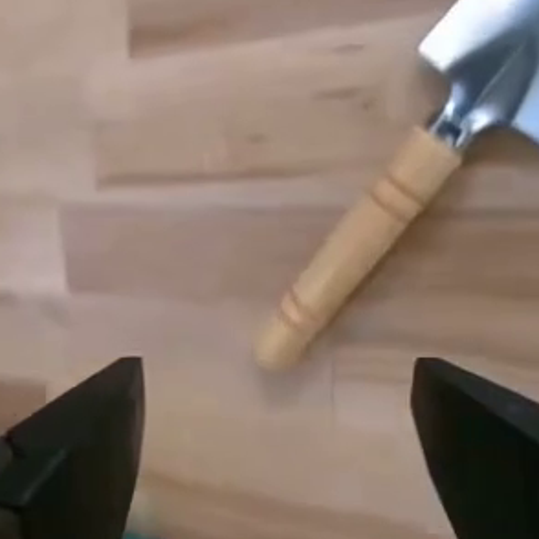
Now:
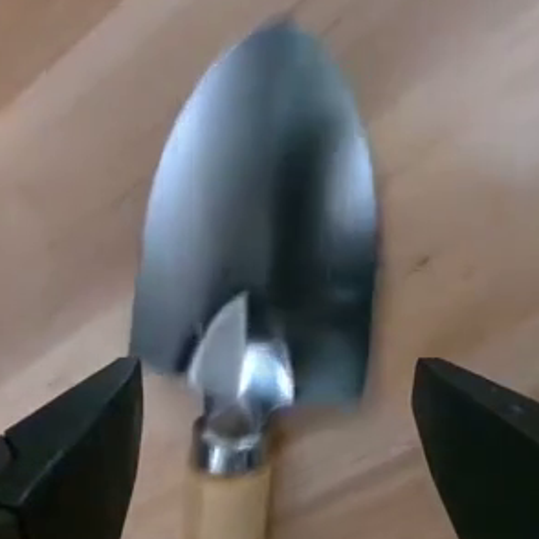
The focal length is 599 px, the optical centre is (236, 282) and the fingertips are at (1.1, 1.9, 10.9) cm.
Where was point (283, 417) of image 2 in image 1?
[490, 135]
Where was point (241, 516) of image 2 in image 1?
[430, 172]
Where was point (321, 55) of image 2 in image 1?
out of view
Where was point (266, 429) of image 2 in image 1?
[473, 139]
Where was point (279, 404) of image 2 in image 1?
[494, 122]
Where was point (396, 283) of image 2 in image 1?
out of view
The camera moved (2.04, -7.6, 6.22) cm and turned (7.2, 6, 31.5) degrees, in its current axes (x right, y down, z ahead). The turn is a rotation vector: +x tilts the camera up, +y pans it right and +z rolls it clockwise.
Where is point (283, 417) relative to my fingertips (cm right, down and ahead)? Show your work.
Match in image 1: (490, 135)
Lens distortion: small
Without the rotation = (490, 135) rotated by (-7.2, -6, -31.5) degrees = (329, 126)
Shift in y = 126 - 417 = -291 px
Pixels from centre = 126 - 282 = -156 px
Depth = (focal length * move down - pixels from centre * move ahead) / shift = (599 * (-7.6) - (-156) * 6.22) / (-291) = (-4552.4 - (-970.32)) / (-291) = -3582.08 / (-291) = 12.3 cm
Right of the camera = (x - centre x) * depth / focal length = (283 - 236) * 12.3 / 599 = 1.0 cm
Down from the camera = (y - centre y) * depth / focal length = (417 - 282) * 12.3 / 599 = 2.8 cm
Offset = (right, down, depth) - fingertips = (1.0, 2.8, 12.3) - (1.1, 1.9, 10.9) = (-0.1, 0.9, 1.4) cm
Between the fingers? maybe
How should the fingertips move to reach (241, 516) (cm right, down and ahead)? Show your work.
Match in image 1: (430, 172)
Lens distortion: small
Without the rotation = (430, 172) rotated by (-7.2, -6, -31.5) degrees = (300, 182)
Shift in y = 182 - 516 = -334 px
Pixels from centre = 182 - 282 = -100 px
Depth = (focal length * move down - pixels from centre * move ahead) / shift = (599 * (-7.6) - (-100) * 6.22) / (-334) = (-4552.4 - (-622)) / (-334) = -3930.4 / (-334) = 11.8 cm
Right of the camera = (x - centre x) * depth / focal length = (241 - 236) * 11.8 / 599 = 0.1 cm
Down from the camera = (y - centre y) * depth / focal length = (516 - 282) * 11.8 / 599 = 4.6 cm
Offset = (right, down, depth) - fingertips = (0.1, 4.6, 11.8) - (1.1, 1.9, 10.9) = (-1.0, 2.7, 0.9) cm
Between the fingers? no
